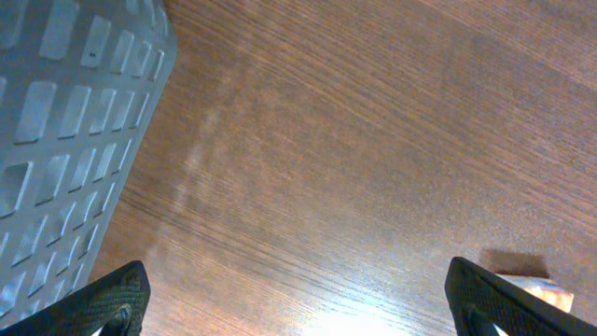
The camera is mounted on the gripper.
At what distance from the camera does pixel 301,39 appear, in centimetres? 25.1
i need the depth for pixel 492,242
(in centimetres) 26.9
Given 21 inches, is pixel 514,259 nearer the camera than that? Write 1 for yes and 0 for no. 1
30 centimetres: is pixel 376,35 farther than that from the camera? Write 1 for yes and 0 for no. 0
